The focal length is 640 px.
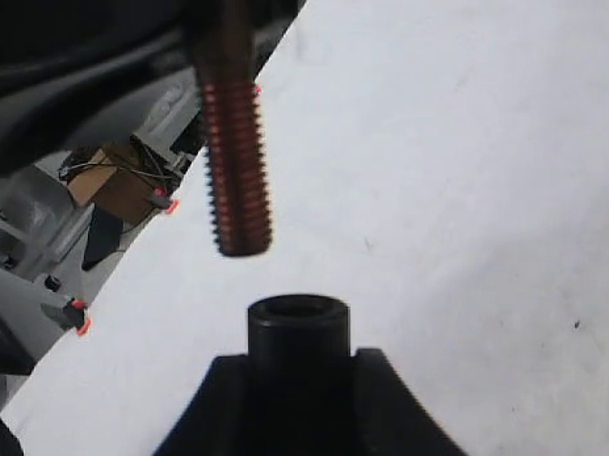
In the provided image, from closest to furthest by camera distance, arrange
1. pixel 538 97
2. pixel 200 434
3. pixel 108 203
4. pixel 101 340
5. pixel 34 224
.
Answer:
pixel 200 434, pixel 538 97, pixel 101 340, pixel 108 203, pixel 34 224

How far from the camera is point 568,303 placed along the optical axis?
33.5 cm

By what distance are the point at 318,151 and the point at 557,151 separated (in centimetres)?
22.6

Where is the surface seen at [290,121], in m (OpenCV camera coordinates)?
(-0.014, -0.106, 0.634)

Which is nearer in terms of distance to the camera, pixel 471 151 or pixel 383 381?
pixel 383 381

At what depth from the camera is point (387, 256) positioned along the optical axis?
43.9 cm

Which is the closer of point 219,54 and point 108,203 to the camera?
point 219,54

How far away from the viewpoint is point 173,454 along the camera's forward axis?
85 mm

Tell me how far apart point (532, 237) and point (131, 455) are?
0.335 m

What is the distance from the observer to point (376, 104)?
55.3 cm

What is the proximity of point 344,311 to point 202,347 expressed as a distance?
0.424 m

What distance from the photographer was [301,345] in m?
0.104

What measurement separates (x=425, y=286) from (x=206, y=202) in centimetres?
31.3

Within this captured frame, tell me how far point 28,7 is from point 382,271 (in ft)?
1.133

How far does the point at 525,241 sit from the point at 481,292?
0.039 meters

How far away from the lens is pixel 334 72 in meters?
0.633

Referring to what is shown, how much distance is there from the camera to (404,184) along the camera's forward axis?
46.8 centimetres

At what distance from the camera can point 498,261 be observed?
1.240ft

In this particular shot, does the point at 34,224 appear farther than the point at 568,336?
Yes

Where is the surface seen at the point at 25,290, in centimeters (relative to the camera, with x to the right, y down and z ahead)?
(-38.7, 8.6, 89.7)

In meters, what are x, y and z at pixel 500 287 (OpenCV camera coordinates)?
(0.110, 0.033, 0.366)

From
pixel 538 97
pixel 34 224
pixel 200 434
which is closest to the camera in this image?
pixel 200 434

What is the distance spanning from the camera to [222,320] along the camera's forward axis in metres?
0.521
